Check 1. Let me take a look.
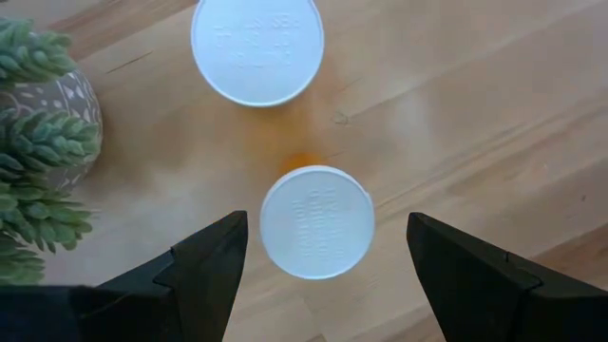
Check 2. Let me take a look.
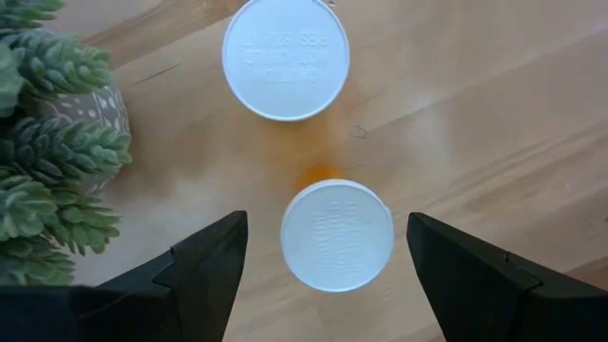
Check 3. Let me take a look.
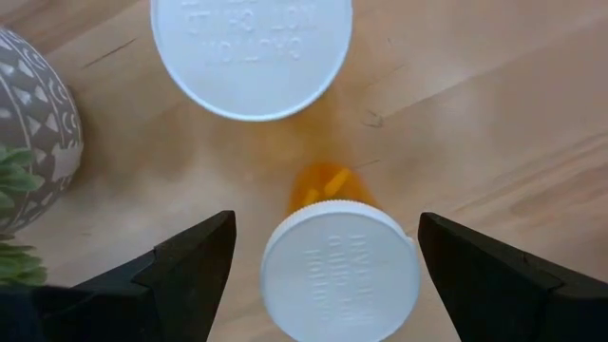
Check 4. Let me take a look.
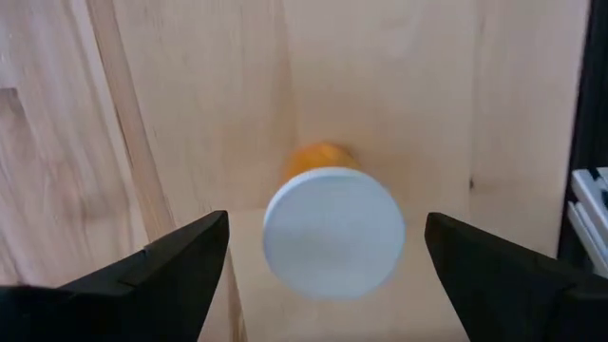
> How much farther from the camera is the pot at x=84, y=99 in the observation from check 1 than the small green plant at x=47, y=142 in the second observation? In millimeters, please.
43mm.
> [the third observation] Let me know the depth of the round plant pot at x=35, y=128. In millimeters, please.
102mm.
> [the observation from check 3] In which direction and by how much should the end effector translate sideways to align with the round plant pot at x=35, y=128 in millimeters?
Left: 101mm.
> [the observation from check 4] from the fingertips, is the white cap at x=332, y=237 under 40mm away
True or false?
True.
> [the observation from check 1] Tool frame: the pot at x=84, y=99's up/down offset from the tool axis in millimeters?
Up: 40mm.
